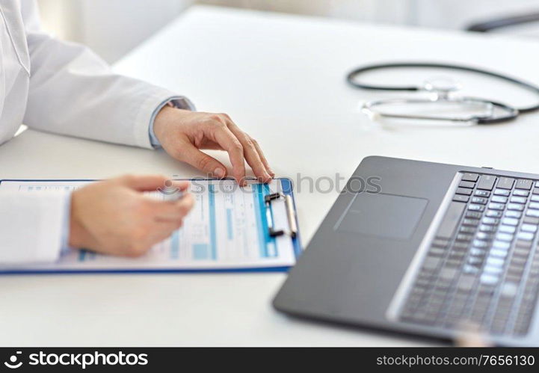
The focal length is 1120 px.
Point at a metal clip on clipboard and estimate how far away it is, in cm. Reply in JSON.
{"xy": [288, 214], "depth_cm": 136.6}
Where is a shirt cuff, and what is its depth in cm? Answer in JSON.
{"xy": [170, 102], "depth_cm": 159.0}
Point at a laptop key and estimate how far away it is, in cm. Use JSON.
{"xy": [451, 219], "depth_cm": 132.5}
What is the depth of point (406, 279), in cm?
121.3
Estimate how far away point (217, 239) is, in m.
1.311
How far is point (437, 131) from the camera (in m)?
1.622
